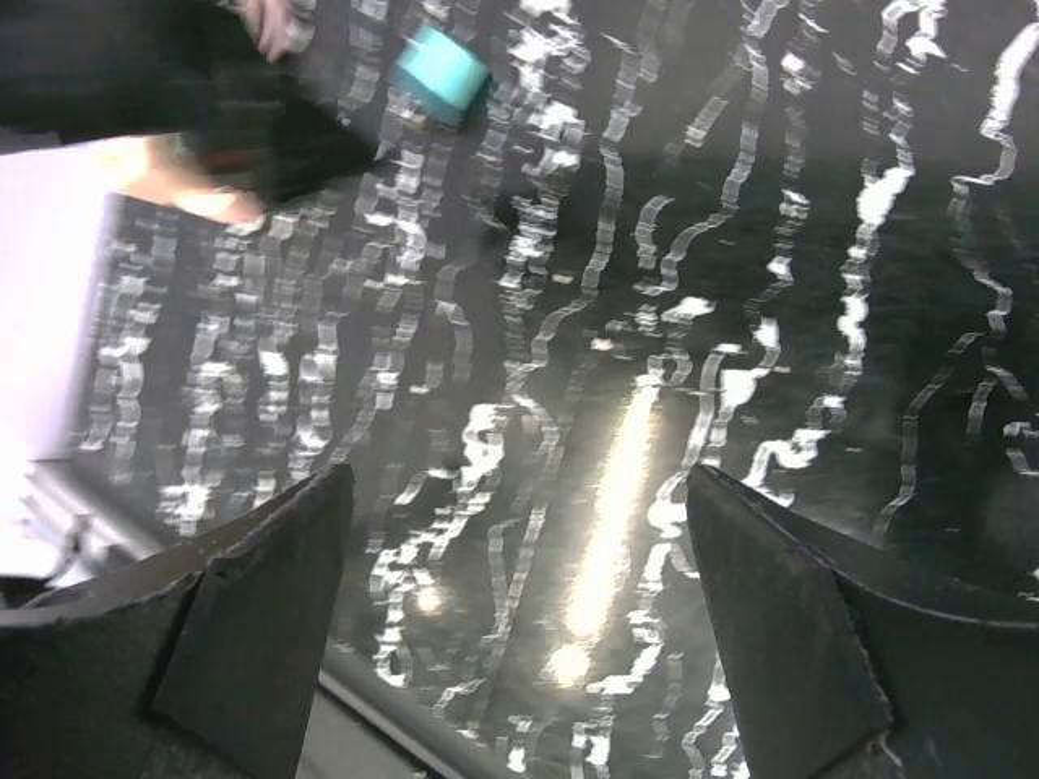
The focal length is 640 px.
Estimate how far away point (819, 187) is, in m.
0.311
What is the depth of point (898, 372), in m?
0.288
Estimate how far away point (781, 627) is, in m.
0.094
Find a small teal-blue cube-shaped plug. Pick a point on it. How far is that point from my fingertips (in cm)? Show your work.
Where the fingertips would meet: at (518, 479), depth ≈ 14.9 cm
Small teal-blue cube-shaped plug: at (442, 73), depth ≈ 41.0 cm
Ahead = object depth - fingertip depth = 41.0 - 14.9 = 26.1 cm
Right of the fingertips ≈ -5.2 cm
Down from the fingertips ≈ -22.9 cm
Straight-line distance = sqrt(ahead^2 + right^2 + down^2) = sqrt(26.1^2 + (-5.2)^2 + (-22.9)^2) = 35.1 cm
